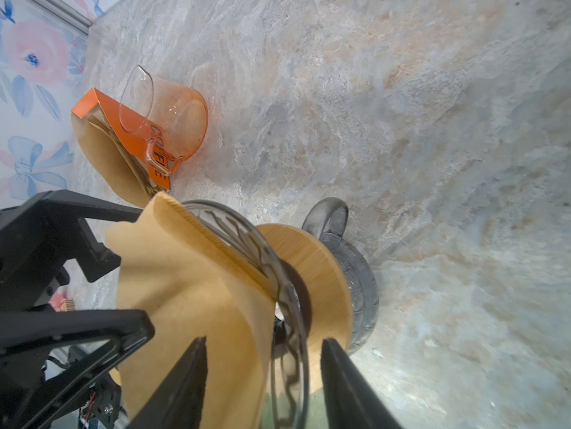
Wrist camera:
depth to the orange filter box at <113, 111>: 12.0 in
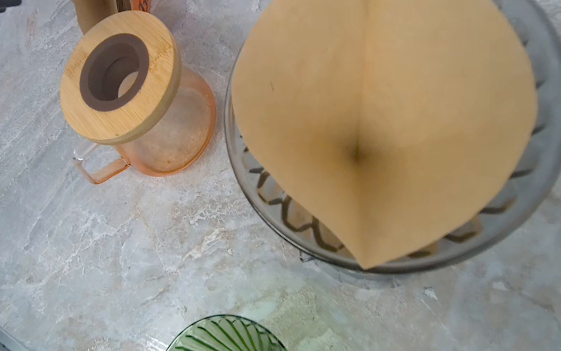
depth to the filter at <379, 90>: 6.4 in
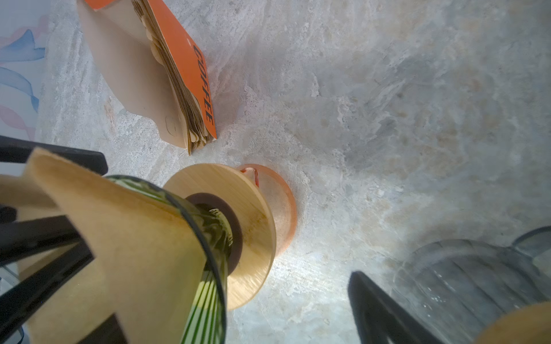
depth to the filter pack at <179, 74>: 6.9 in
